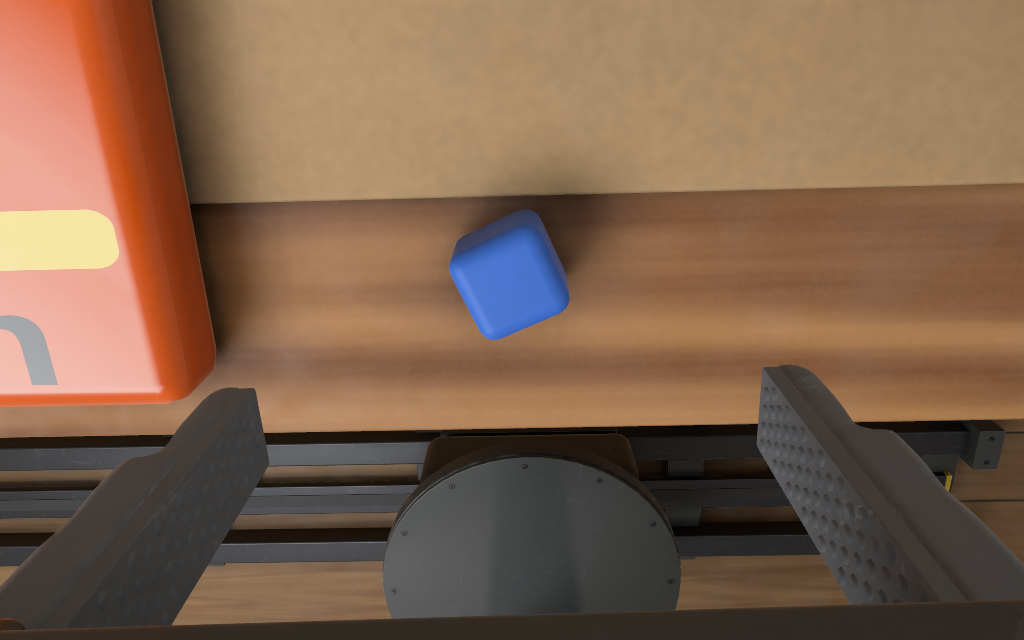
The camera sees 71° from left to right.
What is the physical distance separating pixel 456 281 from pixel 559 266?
1.50 inches

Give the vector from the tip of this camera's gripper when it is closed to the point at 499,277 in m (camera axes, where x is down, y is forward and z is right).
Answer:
(-0.036, 0.084, -0.003)

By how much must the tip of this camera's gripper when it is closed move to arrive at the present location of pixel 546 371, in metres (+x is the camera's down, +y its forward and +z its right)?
(0.000, 0.134, 0.015)

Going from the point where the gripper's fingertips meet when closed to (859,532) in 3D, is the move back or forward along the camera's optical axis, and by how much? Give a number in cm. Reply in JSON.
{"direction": "back", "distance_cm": 5.1}

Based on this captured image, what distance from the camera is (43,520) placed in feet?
4.155

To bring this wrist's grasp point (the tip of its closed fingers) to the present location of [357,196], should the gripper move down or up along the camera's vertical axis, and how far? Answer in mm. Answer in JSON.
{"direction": "up", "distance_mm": 67}

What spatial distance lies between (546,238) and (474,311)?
0.119 feet

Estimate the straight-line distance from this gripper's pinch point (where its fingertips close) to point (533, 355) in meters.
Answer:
0.132

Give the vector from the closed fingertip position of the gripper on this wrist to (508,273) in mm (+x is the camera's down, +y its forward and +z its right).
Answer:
(-37, 83, 0)

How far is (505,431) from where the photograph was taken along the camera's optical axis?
1.134 metres

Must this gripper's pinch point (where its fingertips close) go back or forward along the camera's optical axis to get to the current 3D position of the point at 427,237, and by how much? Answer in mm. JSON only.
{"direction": "forward", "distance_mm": 115}

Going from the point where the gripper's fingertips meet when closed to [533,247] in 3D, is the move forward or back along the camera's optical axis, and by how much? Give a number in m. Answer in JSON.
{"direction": "forward", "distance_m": 0.080}

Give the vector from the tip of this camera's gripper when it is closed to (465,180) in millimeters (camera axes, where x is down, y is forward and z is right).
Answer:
(-73, 103, -16)

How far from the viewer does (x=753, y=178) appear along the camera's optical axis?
0.264 m

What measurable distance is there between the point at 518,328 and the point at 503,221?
40 mm

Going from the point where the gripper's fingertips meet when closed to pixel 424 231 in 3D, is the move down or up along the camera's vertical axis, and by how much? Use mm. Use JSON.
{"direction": "up", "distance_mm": 55}

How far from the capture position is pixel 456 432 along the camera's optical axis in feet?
3.725

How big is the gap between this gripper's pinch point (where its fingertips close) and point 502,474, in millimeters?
800

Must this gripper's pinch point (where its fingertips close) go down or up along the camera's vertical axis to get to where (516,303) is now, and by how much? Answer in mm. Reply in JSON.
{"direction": "up", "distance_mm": 27}

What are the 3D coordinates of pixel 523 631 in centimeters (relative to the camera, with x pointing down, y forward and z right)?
(3.1, 7.1, 0.1)
